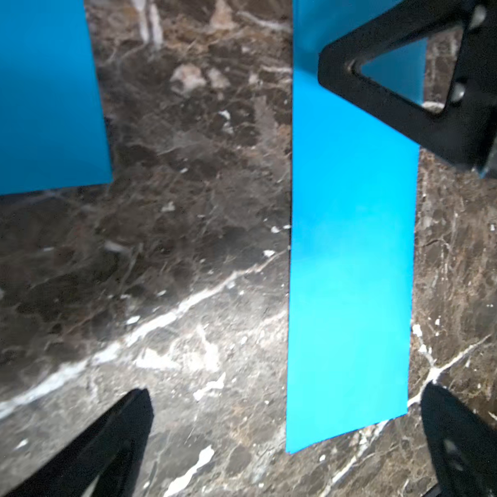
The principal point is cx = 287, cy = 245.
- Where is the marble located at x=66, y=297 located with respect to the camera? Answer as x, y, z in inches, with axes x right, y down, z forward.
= (-3.6, 0.9, 4.7)
